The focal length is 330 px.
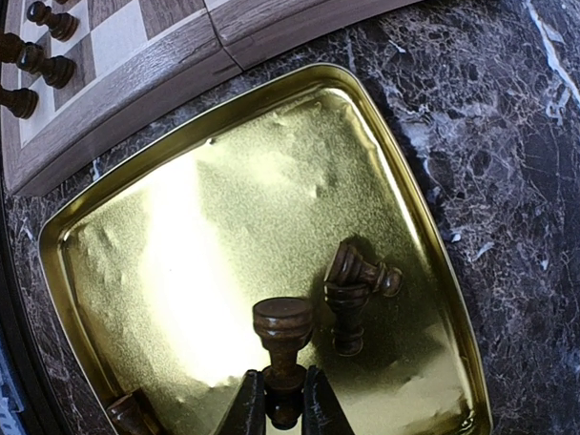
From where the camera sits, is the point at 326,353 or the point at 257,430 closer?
the point at 257,430

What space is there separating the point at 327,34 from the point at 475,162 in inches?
3.21

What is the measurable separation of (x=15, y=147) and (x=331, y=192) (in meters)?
0.167

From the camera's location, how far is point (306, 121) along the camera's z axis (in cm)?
12.5

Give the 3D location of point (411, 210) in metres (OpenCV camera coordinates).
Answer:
(0.045, -0.003, 0.116)

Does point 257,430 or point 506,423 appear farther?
point 506,423

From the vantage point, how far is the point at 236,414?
66mm

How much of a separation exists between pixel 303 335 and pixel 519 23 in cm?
16.3

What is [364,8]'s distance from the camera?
0.108 metres

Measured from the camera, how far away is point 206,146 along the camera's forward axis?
0.432ft

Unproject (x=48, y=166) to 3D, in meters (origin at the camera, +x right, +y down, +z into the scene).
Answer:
(-0.118, -0.025, 0.129)

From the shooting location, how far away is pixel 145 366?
138 millimetres

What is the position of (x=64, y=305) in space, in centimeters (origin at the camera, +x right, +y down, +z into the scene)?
(-11.8, 4.7, 14.0)

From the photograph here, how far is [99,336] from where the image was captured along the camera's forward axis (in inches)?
5.61

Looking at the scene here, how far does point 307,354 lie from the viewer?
12.5cm

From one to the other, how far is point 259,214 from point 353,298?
0.048 metres

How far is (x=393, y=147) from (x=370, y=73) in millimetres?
37

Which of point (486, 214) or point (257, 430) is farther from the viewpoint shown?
point (486, 214)

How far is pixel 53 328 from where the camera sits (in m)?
0.155

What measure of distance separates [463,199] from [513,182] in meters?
0.025

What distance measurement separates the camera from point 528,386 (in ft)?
0.353
